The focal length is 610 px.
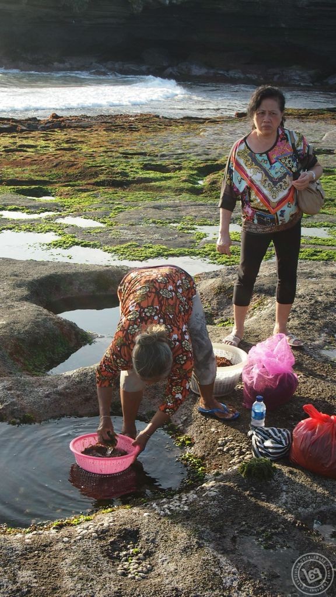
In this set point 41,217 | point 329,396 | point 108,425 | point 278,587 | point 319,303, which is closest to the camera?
point 278,587

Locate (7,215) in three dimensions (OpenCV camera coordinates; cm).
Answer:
(-290, -150, 1108)

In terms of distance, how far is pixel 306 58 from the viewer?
4684 cm

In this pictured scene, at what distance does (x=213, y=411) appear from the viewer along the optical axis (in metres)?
4.55

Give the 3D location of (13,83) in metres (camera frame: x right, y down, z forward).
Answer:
(-9.58, -13.30, 37.97)

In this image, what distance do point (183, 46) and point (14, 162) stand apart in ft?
119

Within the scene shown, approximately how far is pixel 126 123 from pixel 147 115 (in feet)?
11.2

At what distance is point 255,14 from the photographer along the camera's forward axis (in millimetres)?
44062

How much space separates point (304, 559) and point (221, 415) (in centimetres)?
149

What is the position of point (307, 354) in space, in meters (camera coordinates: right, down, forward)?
(1.24, 0.49, 5.43)

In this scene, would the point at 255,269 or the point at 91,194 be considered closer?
the point at 255,269

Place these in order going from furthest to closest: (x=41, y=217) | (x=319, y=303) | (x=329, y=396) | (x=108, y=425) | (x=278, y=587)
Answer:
(x=41, y=217) > (x=319, y=303) > (x=329, y=396) > (x=108, y=425) > (x=278, y=587)

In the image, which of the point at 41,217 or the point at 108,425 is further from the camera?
the point at 41,217

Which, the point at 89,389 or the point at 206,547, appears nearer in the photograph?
the point at 206,547

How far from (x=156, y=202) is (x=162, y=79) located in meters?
35.8

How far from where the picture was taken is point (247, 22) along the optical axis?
44.9 metres

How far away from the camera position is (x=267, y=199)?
4852 millimetres

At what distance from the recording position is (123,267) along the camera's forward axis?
7.70 metres

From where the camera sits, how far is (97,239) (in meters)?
9.41

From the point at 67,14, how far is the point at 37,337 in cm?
4398

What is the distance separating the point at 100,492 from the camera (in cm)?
392

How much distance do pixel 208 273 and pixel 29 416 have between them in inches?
143

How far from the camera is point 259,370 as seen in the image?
4551mm
